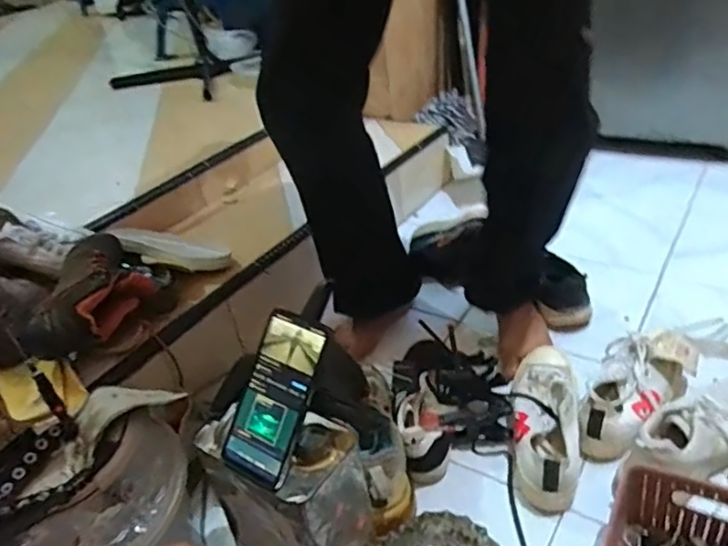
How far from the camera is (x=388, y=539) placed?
2.479ft

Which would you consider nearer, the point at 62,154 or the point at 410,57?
the point at 62,154

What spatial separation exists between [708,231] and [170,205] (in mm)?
1150

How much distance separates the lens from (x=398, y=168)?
1.415 meters

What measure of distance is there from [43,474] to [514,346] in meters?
0.700

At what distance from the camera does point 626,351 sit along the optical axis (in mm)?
960

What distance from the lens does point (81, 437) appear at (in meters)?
0.660

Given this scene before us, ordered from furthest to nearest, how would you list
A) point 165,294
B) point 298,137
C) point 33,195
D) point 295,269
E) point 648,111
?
point 648,111
point 33,195
point 295,269
point 165,294
point 298,137

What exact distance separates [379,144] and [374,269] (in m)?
0.444

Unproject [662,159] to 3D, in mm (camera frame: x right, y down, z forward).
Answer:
(797, -304, 1591)

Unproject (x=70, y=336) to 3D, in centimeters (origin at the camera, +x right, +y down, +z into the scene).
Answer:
(-41.6, 9.0, 88.3)

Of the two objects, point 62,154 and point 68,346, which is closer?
point 68,346

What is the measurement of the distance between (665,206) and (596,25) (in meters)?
0.827

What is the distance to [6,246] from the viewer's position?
97.1cm

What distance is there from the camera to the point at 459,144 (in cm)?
165.1

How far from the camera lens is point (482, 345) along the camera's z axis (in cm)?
105.6

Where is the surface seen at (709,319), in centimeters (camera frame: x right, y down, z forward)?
(61.9, 8.3, 106.6)

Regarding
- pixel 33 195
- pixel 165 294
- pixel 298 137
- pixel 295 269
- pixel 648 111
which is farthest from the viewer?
pixel 648 111

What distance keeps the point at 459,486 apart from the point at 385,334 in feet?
1.174

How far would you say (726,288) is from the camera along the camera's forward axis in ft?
3.738

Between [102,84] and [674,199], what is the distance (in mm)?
1616

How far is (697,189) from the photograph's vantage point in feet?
4.753

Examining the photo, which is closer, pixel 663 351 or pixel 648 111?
pixel 663 351
